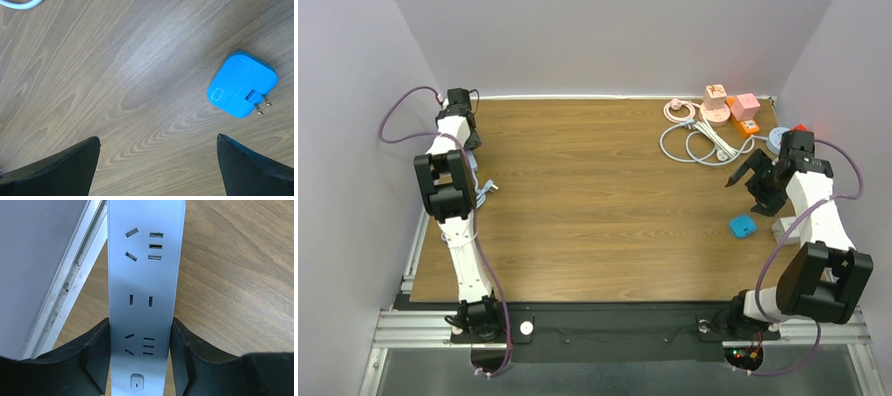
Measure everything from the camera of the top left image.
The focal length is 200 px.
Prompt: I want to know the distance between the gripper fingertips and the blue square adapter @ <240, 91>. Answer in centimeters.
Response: 11.6 cm

